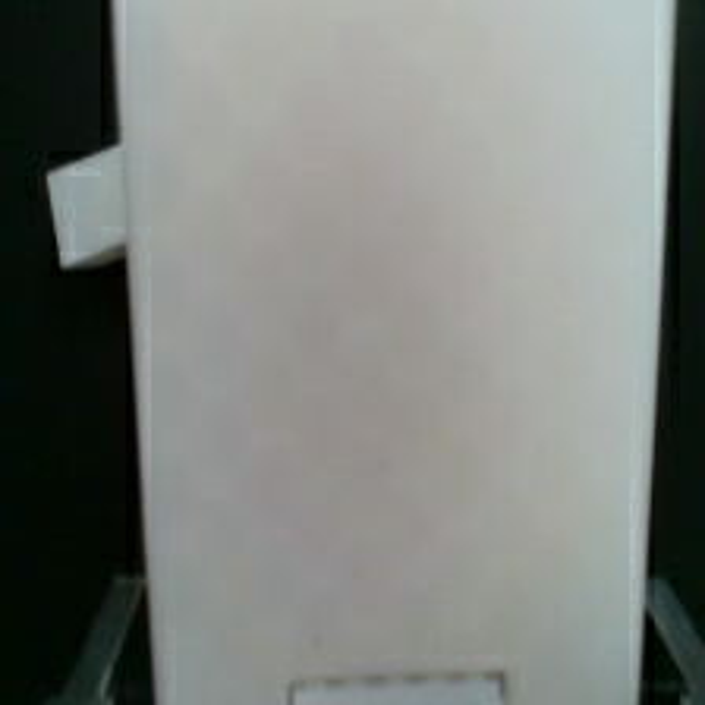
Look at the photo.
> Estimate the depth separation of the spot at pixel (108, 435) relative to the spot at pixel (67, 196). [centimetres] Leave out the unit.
3.5
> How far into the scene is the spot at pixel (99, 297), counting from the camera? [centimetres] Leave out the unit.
21.8
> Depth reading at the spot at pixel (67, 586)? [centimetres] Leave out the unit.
22.5
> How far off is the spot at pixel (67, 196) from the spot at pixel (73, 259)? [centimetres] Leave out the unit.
1.3
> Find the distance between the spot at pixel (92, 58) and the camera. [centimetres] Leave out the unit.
21.3
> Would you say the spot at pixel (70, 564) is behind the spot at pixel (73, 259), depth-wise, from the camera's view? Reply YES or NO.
YES
